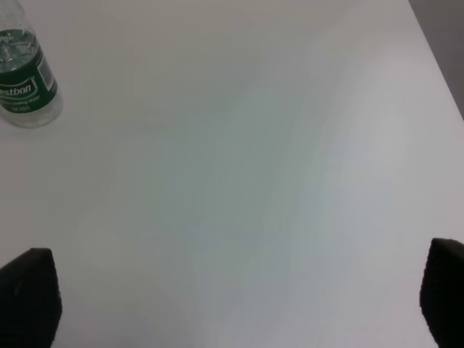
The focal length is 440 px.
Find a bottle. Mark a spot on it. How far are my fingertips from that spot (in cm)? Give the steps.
Where the fingertips would meet: at (247, 288), depth ≈ 12.0 cm
Bottle: at (23, 79), depth ≈ 34.3 cm
Forward = object depth - fingertip depth = 34.3 - 12.0 = 22.3 cm
Right of the fingertips ≈ -16.5 cm
Down from the fingertips ≈ -10.6 cm
Straight-line distance = √(forward² + right² + down²) = √(22.3² + (-16.5)² + (-10.6)²) = 29.7 cm
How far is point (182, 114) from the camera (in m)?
0.426
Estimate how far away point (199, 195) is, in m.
0.379
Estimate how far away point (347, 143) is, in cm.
42.5
